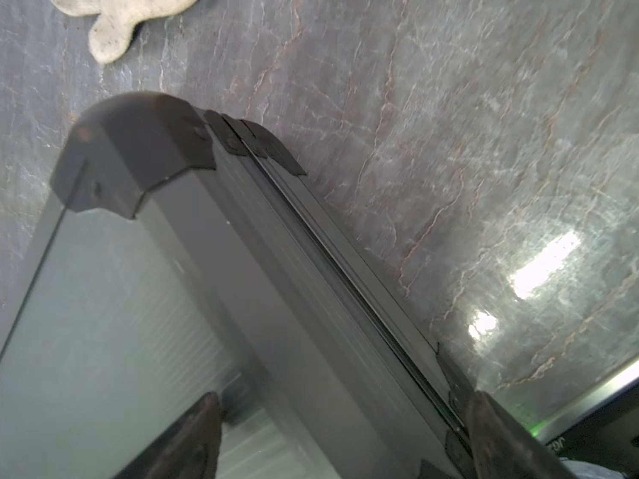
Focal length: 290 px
- The gripper tips — how far from the dark grey case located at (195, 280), in m?
= 0.063
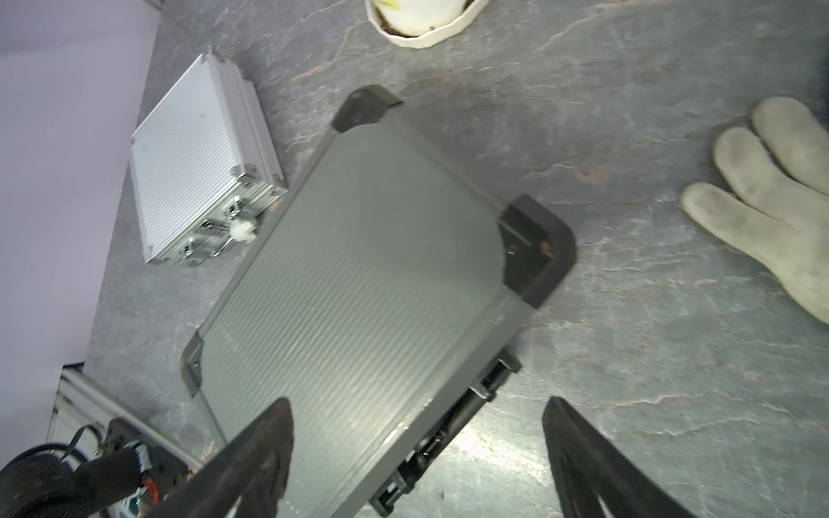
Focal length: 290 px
- The gripper tips — how far from the white work glove located at (749, 227), in m?
= 0.263
